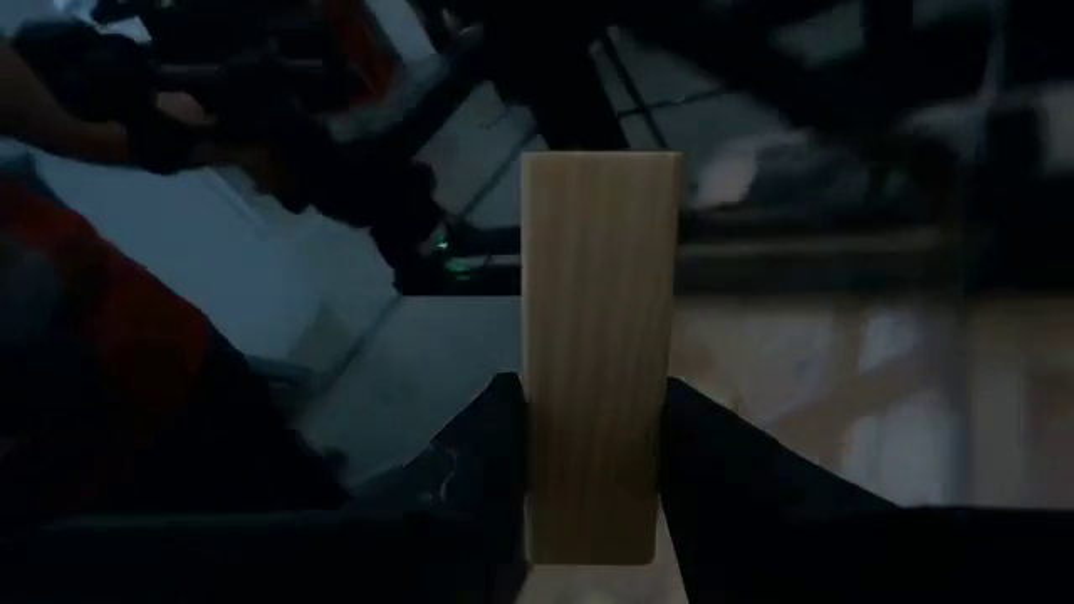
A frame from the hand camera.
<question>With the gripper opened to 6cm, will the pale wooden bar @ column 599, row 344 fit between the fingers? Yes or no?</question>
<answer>Yes.</answer>
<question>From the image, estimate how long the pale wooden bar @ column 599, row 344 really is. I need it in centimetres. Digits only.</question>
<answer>7.2</answer>
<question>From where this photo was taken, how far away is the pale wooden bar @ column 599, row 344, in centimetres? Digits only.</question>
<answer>9.0</answer>
